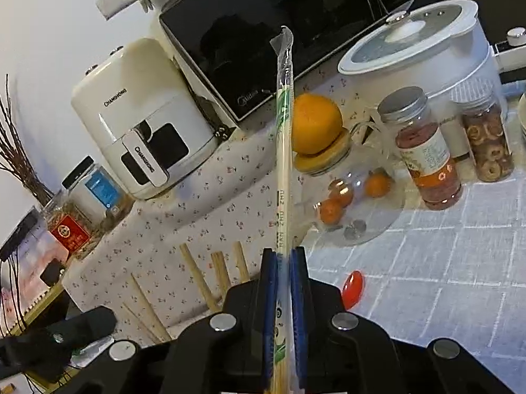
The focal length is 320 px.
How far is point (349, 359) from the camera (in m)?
0.068
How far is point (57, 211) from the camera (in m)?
0.581
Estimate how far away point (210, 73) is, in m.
0.519
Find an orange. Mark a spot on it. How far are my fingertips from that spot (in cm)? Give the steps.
Where the fingertips would meet: pixel (287, 268), depth: about 12.9 cm
Orange: pixel (317, 119), depth: about 37.0 cm
Ahead = object depth - fingertip depth = 37.0 - 12.9 = 24.1 cm
Right of the fingertips: about 3.8 cm
Down from the fingertips: about -10.6 cm
Straight-line distance = sqrt(ahead^2 + right^2 + down^2) = sqrt(24.1^2 + 3.8^2 + (-10.6)^2) = 26.6 cm
